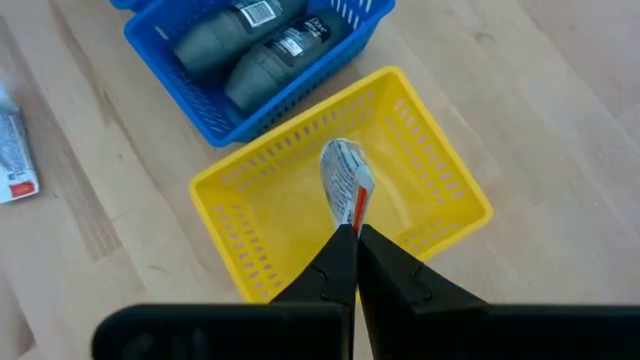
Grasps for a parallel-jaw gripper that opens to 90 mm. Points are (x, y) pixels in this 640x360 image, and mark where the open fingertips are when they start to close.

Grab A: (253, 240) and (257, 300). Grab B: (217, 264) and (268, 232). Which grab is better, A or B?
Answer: B

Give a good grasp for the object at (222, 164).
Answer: [[390, 162], [445, 124]]

